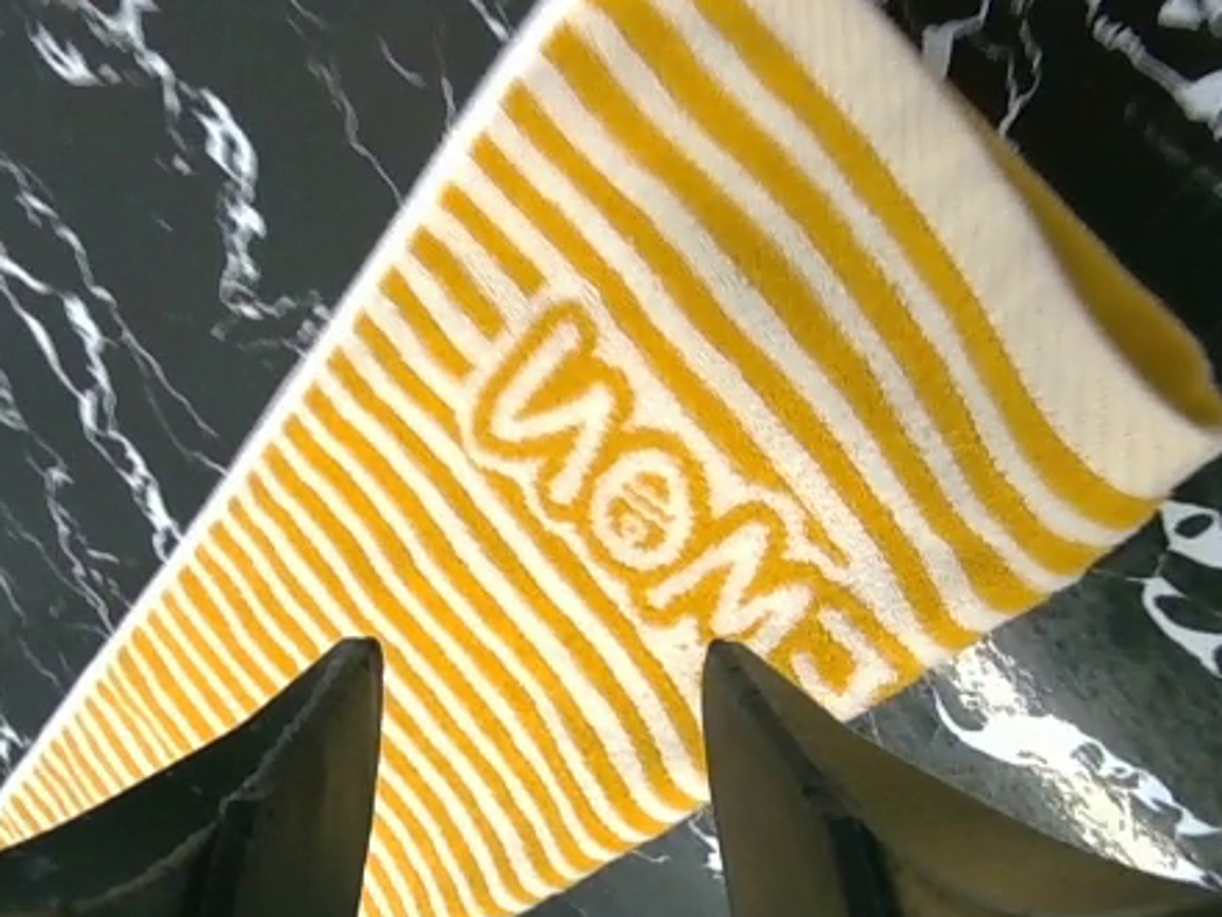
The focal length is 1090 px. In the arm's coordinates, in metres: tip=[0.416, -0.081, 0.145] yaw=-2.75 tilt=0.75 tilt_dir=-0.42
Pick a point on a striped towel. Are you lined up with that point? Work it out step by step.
Striped towel: at (723, 343)
Spot straight below the gripper: (824, 455)
Gap right in the image ~ -0.025 m
Gap up in the image ~ 0.022 m
Image right, in the arm's axes = (cos(yaw), sin(yaw)) = (cos(-2.75), sin(-2.75)) = (-0.924, -0.382)
Image up, in the arm's axes = (-sin(yaw), cos(yaw)) = (0.382, -0.924)
Move = gap right * image right + gap up * image up = -0.025 * (-0.924, -0.382) + 0.022 * (0.382, -0.924) = (0.032, -0.011) m
Goal = tip + move = (0.416, -0.081) + (0.032, -0.011) = (0.448, -0.092) m
Distance to move = sqrt(0.032**2 + (-0.011)**2) = 0.034 m
Lined up (within 0.02 m)? 0.034 >= 0.02, so no
